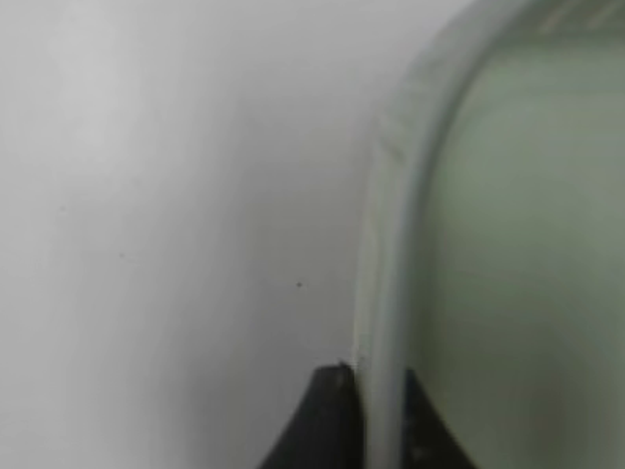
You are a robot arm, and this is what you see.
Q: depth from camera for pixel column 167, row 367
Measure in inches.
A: approximately 9.7 in
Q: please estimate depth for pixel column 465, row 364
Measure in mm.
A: approximately 213 mm
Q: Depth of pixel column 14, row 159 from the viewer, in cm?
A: approximately 23.2 cm
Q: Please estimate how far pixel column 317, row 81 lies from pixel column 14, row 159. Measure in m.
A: approximately 0.092 m
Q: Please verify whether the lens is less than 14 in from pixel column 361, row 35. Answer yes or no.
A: yes
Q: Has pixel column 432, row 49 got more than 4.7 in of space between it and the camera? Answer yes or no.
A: yes
